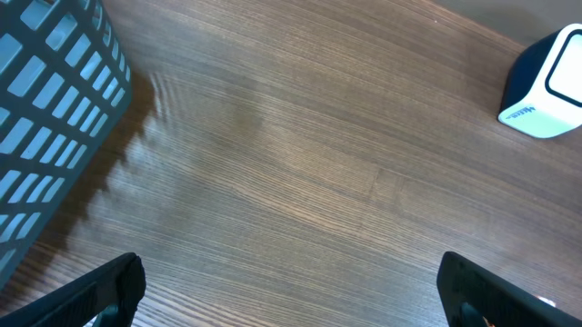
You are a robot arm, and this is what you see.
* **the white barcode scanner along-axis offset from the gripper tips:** 301mm
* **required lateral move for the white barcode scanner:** right
